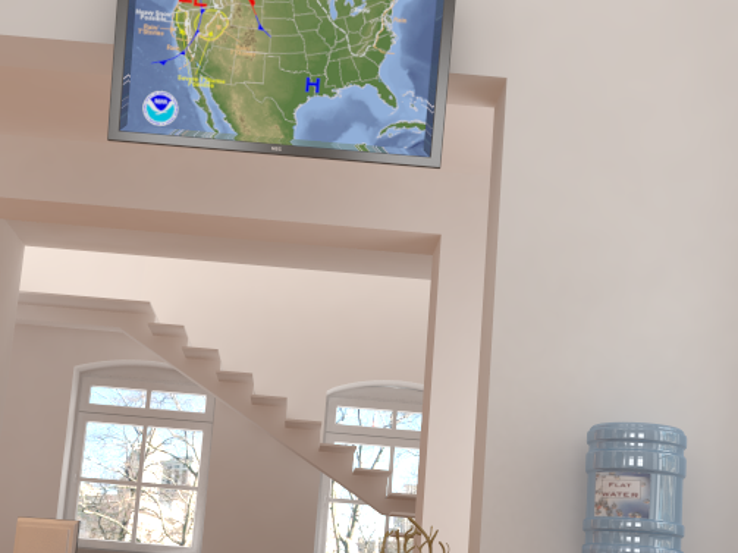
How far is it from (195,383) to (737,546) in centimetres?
668

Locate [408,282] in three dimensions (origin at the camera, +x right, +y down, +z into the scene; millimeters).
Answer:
(362, 58, 12010)

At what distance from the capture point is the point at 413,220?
803 centimetres

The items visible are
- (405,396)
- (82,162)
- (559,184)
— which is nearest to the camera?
(559,184)

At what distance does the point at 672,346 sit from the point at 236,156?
11.6ft

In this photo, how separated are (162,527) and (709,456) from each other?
355 inches

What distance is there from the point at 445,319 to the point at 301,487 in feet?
13.4

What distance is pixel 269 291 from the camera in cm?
1191

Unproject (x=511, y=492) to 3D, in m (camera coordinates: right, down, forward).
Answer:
(0.57, 0.87, 5.21)

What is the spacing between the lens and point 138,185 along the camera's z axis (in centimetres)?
797

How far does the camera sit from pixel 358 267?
10.5 meters

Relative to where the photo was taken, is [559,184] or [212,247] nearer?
[559,184]

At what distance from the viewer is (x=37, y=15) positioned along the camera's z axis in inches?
220

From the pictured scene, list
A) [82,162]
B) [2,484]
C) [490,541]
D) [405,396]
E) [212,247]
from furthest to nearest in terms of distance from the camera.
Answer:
[405,396], [2,484], [212,247], [82,162], [490,541]

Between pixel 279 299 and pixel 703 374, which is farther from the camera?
pixel 279 299

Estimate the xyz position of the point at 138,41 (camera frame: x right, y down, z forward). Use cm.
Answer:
(-95, -97, 541)

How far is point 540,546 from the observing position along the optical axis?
5.17m

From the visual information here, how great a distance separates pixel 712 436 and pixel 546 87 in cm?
162

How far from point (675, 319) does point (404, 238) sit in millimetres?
2952

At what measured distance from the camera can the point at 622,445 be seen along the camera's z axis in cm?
488

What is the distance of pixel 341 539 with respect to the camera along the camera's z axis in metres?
13.5

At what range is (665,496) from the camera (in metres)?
4.83

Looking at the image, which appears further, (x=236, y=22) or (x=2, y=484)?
(x=2, y=484)
